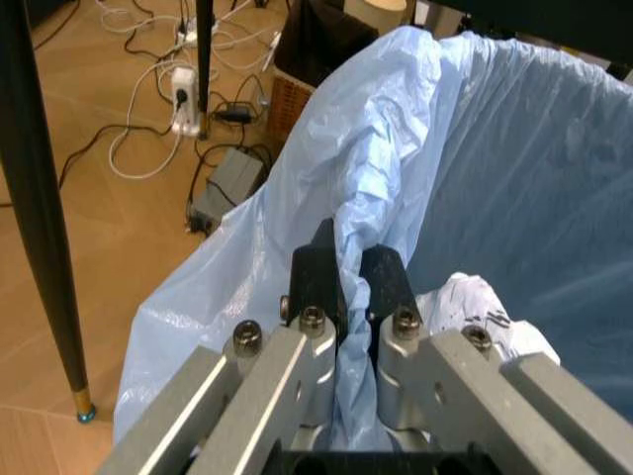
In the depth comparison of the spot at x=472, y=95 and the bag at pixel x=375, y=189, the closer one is the bag at pixel x=375, y=189.
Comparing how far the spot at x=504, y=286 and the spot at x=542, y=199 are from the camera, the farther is the spot at x=504, y=286.
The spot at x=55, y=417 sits 63cm from the camera.
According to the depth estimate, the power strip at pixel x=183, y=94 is 103cm from the camera.
